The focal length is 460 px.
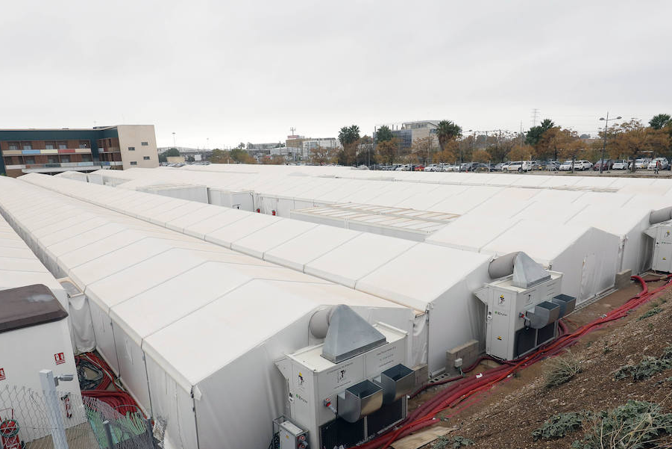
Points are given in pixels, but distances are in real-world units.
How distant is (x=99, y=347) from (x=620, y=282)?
17.6 meters

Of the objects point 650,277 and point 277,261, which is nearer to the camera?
point 277,261

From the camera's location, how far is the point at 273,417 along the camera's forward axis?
821cm

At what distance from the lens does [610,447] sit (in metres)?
4.75

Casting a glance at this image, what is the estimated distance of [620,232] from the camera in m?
17.5

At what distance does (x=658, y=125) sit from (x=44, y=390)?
246 feet

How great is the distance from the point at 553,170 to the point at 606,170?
646 centimetres

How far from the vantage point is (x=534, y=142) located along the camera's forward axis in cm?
7219

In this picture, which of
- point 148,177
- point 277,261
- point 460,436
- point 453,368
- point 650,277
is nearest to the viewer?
point 460,436

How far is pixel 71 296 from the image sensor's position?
38.6ft

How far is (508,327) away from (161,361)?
7969mm

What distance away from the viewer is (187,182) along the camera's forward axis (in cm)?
4549

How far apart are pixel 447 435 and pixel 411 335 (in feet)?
9.11

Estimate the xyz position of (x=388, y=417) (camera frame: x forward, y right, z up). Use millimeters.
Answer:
(8727, 1051, -3842)

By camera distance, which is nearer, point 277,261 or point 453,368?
point 453,368

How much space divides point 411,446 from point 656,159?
207 feet

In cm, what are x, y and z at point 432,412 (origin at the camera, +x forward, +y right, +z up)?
(913, 200, -390)

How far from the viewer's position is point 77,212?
21385 millimetres

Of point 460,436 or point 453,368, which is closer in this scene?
point 460,436

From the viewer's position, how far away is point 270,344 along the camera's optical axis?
814cm

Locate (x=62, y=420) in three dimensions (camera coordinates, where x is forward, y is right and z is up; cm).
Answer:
(556, -342, -245)

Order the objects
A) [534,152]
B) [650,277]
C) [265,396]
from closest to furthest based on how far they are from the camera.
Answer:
[265,396]
[650,277]
[534,152]

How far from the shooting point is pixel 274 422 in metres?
8.20
